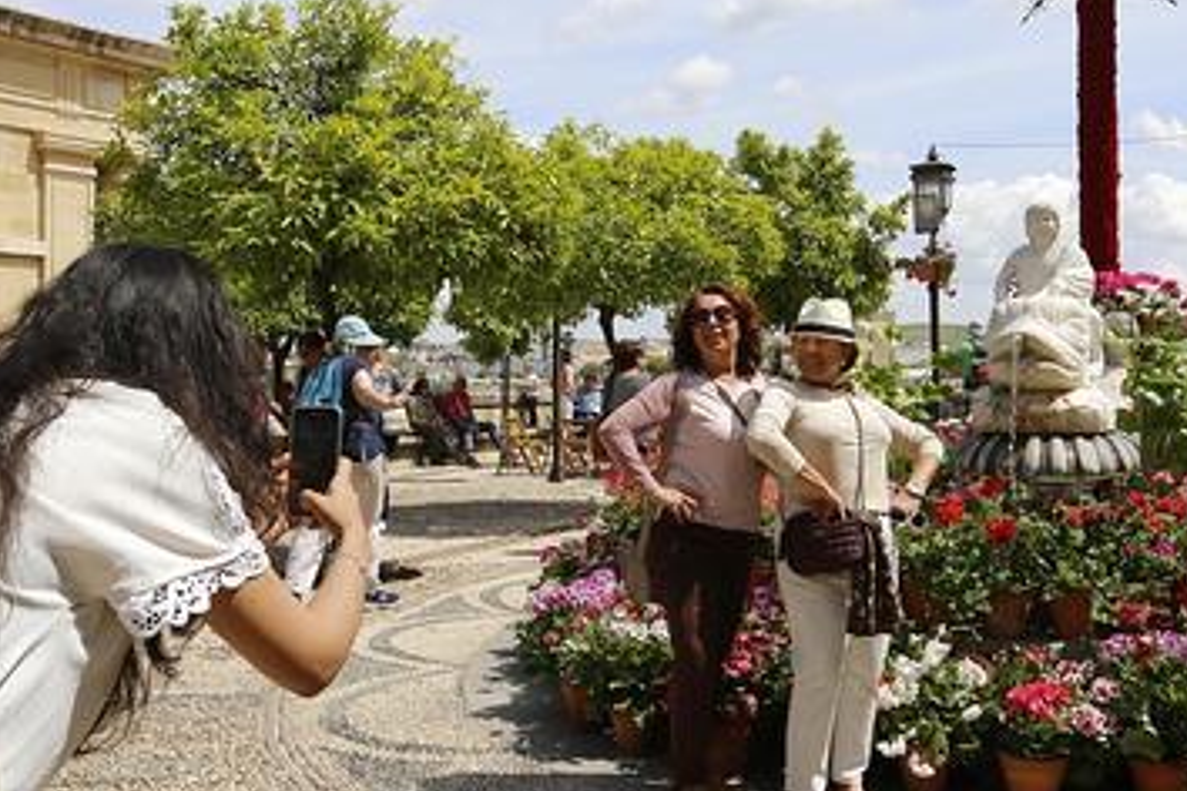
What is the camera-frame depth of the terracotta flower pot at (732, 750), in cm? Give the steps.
Opposite edges: (735, 716), (723, 784)
Physical size across the line of sight ≈ 26.3 cm
Apparent size = √((735 − 723)² + (784 − 716)²) = 69 px
Focal length ≈ 1640 px
Depth = focal length × physical size / apparent size = 1640 × 26.3 / 69 = 625.1 cm
